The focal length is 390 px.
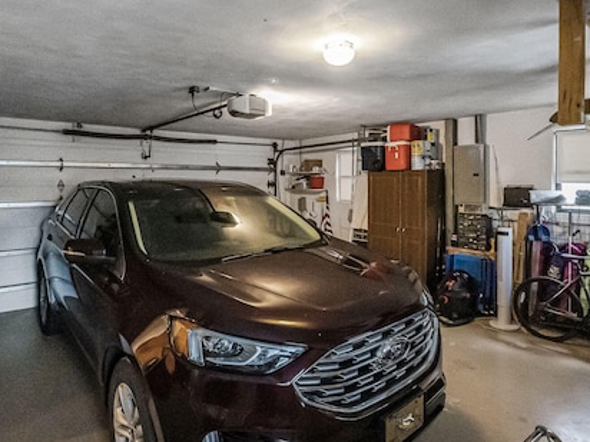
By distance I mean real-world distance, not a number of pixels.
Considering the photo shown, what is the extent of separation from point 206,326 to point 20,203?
4.60m

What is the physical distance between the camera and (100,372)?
88.6 inches

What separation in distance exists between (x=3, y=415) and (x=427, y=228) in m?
4.73

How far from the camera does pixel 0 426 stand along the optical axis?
2644mm

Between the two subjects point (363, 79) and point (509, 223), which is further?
point (509, 223)

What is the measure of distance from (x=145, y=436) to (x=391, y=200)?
461cm

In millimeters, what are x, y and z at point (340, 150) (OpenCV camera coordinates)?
(820, -1300, 7126)

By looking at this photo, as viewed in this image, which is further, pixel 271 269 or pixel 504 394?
pixel 504 394

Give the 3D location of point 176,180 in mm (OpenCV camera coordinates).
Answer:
(-901, -314, 2980)

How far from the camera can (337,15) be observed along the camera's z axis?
191cm

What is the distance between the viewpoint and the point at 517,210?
4.95m

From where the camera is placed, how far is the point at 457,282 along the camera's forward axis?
476cm

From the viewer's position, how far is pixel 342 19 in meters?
1.97

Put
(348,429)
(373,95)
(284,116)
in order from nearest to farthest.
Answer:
1. (348,429)
2. (373,95)
3. (284,116)

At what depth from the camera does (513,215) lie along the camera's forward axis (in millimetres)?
5018

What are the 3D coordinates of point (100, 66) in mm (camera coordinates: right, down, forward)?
(-1396, -1117, 2739)

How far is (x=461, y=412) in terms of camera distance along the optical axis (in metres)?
2.83

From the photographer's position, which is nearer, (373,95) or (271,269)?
(271,269)

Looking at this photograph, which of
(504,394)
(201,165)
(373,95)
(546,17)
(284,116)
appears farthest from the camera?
(201,165)

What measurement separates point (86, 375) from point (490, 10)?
381 centimetres

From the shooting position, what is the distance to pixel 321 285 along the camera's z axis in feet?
6.34

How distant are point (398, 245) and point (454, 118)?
1.94m

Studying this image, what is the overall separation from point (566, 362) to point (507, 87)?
2.50 meters
